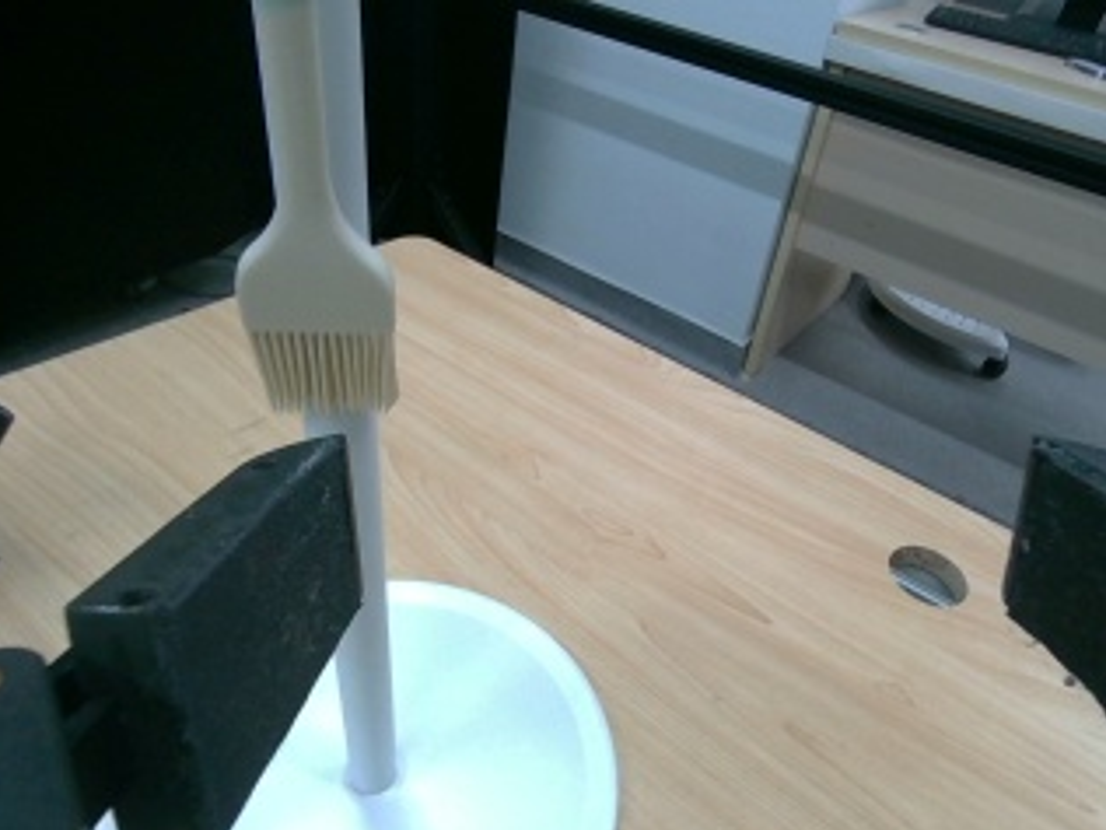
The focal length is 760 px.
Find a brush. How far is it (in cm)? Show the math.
Pixel: (313, 271)
Edges: (271, 397), (393, 397)
Span in the image = 393 - 271 = 122 px
Real span: about 2.9 cm
Depth = focal length * real span / span in the image = 760 * 2.9 / 122 = 18.1 cm
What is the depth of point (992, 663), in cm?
42.9
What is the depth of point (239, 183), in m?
1.723
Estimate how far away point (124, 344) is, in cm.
54.6
